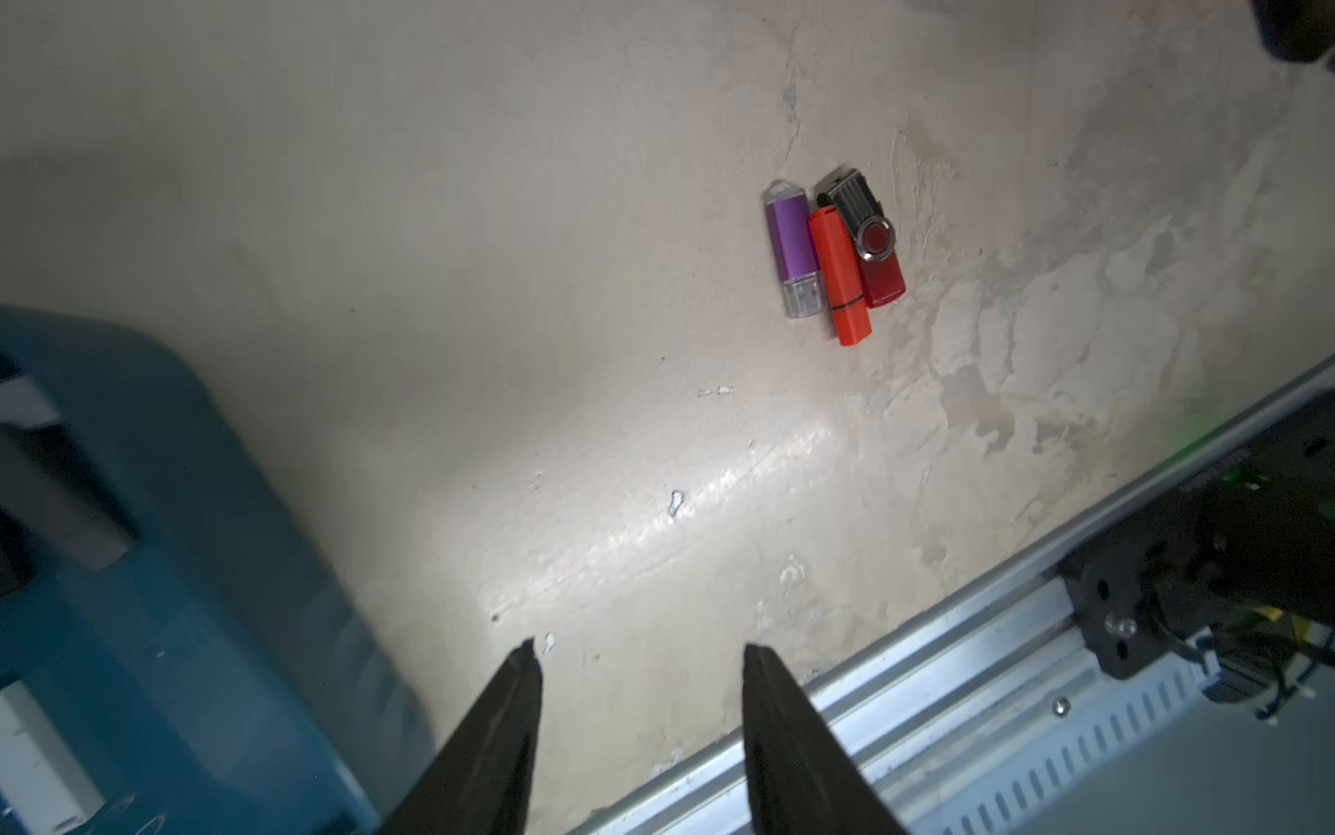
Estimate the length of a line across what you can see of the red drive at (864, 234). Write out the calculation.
Actual size ≈ 5.6 cm
Edge pixels: (836, 177), (896, 299)
Size in the image = √((896 − 836)² + (299 − 177)²) = 136 px
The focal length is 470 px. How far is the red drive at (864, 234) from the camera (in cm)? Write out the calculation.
Distance = focal length × actual size / size in the image = 470 × 5.6 / 136 = 19.4 cm
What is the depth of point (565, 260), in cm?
18.9
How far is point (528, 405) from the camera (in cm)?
19.3
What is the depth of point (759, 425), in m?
0.21
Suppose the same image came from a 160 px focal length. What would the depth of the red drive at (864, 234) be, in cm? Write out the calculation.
Distance = focal length × actual size / size in the image = 160 × 5.6 / 136 = 6.6 cm
